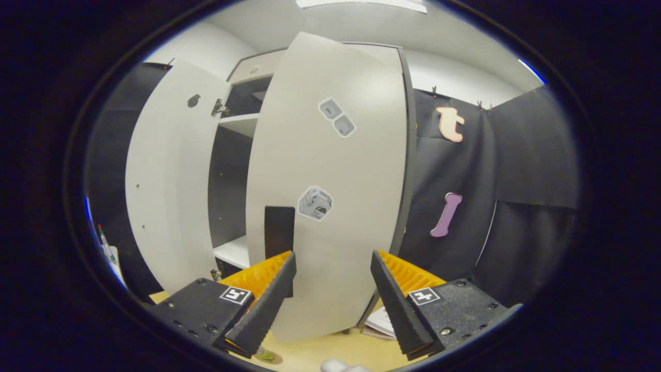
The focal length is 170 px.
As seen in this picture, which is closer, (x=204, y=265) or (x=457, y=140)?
(x=204, y=265)

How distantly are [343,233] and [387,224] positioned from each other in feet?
0.271

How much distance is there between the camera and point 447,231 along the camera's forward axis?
728 mm

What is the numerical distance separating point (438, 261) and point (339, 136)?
0.974 meters

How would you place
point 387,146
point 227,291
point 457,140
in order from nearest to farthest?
point 227,291 < point 387,146 < point 457,140

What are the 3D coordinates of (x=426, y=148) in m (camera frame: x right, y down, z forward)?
(0.499, -0.244, 0.743)

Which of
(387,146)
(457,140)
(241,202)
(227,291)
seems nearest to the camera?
(227,291)

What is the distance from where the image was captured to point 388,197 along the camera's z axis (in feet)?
0.924

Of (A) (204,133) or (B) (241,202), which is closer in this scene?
(A) (204,133)

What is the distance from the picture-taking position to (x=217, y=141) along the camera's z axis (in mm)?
372

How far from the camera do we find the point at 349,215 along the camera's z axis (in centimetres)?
28.3

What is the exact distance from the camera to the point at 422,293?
6.4 cm

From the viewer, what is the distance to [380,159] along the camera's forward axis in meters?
0.277

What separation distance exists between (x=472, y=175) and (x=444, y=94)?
0.617 metres

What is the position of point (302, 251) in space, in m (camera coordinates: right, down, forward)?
(-0.053, 0.131, 0.285)

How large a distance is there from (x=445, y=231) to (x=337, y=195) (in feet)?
2.661

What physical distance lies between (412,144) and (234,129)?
1.603 ft

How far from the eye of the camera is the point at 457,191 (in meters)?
0.710

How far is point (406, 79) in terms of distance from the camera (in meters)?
0.264

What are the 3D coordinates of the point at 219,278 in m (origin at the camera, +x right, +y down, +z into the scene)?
(-0.397, 0.357, 0.404)

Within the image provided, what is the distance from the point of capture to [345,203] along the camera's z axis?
0.923 feet

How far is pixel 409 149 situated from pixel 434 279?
0.259m

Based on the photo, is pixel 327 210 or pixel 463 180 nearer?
pixel 327 210
